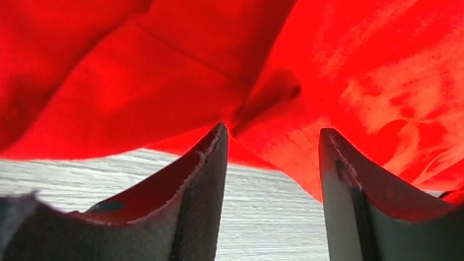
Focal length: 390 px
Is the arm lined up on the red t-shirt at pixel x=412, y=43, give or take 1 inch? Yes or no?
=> no
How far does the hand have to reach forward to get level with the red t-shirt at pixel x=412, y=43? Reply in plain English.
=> The along-axis distance from the fingertips to the red t-shirt at pixel x=412, y=43 works out to 38 millimeters.
